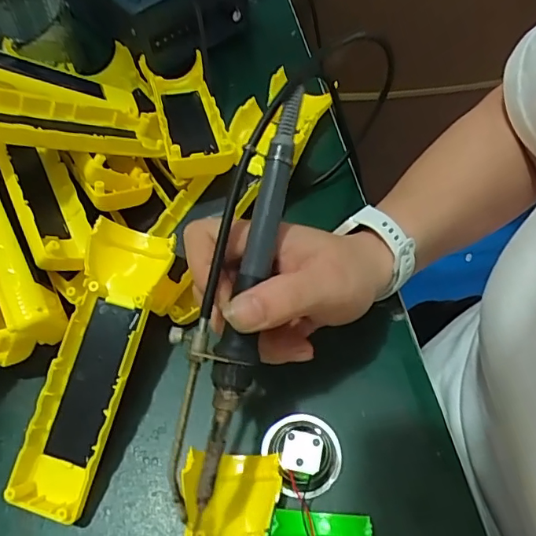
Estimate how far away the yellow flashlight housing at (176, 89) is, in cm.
37.5
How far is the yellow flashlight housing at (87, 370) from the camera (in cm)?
29.2
